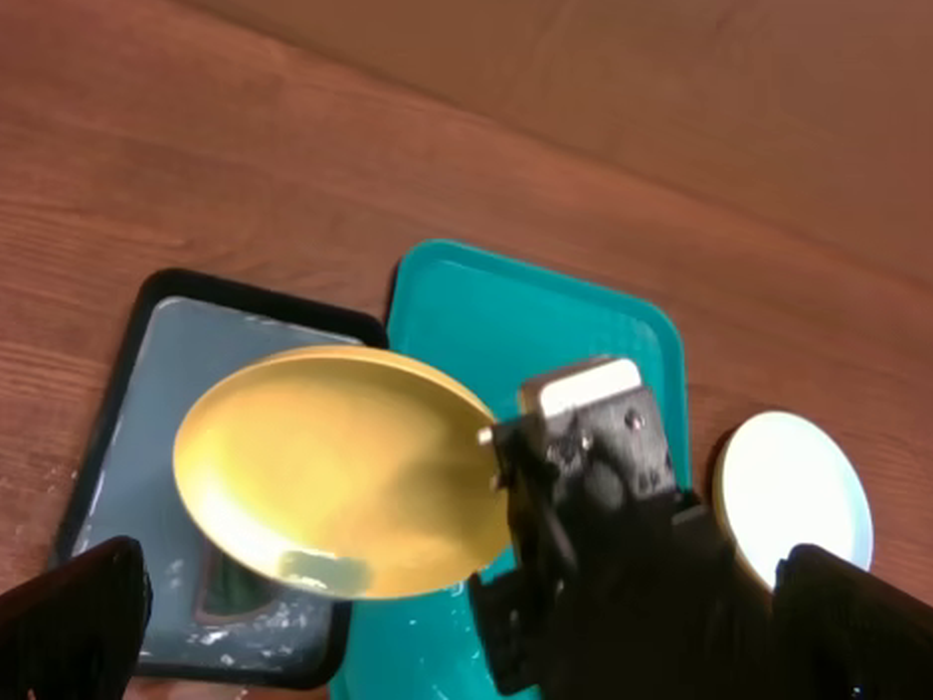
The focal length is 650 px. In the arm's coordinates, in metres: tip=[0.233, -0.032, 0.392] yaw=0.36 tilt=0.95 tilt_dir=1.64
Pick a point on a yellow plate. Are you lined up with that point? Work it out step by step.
Yellow plate: pixel (335, 470)
Where the gripper would land if lowered vertically: (235, 627)
Offset right in the picture ~ 0.029 m
Offset up in the picture ~ 0.077 m
Picture right, in the arm's axes = (cos(yaw), sin(yaw)) = (cos(0.36), sin(0.36)) = (0.936, 0.352)
Picture up, in the arm's axes = (-sin(yaw), cos(yaw)) = (-0.352, 0.936)
Move = offset right * picture right + offset up * picture up = 0.029 * (0.936, 0.352) + 0.077 * (-0.352, 0.936) = (0.000, 0.082) m
New position = tip + move = (0.233, -0.032) + (0.000, 0.082) = (0.233, 0.050) m
Length of the move = sqrt(0.000**2 + 0.082**2) = 0.082 m
Lined up (within 0.02 m)? 0.082 >= 0.02, so no
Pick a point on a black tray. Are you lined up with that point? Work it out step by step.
Black tray: pixel (154, 382)
Where the gripper would land if lowered vertically: (235, 627)
Offset right in the picture ~ -0.083 m
Offset up in the picture ~ 0.164 m
Picture right, in the arm's axes = (cos(yaw), sin(yaw)) = (cos(0.36), sin(0.36)) = (0.936, 0.352)
Picture up, in the arm's axes = (-sin(yaw), cos(yaw)) = (-0.352, 0.936)
Move = offset right * picture right + offset up * picture up = -0.083 * (0.936, 0.352) + 0.164 * (-0.352, 0.936) = (-0.135, 0.124) m
New position = tip + move = (0.233, -0.032) + (-0.135, 0.124) = (0.098, 0.092) m
Length of the move = sqrt((-0.135)**2 + 0.124**2) = 0.183 m
Lined up (within 0.02 m)? 0.183 >= 0.02, so no
